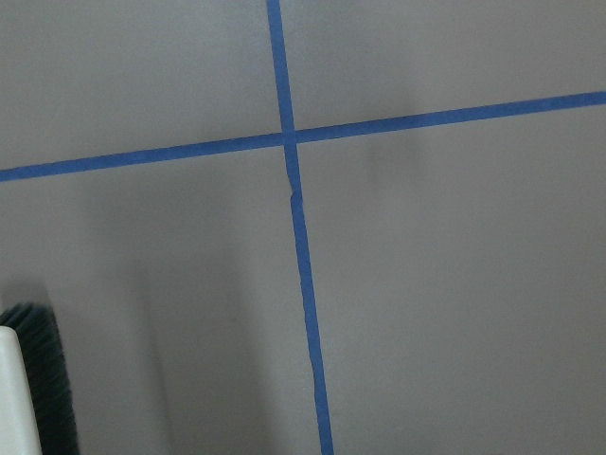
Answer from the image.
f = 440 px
[request] How far into the scene is the surface at (392, 391), counting from the camera? Use millimetres.
[reply] 355 millimeters
[request] Could you estimate how far the surface at (349, 157) is from the camera? Use millimetres.
[reply] 342 millimeters
[request] depth of the surface at (315, 135)
Use millimetres.
[reply] 341 millimeters
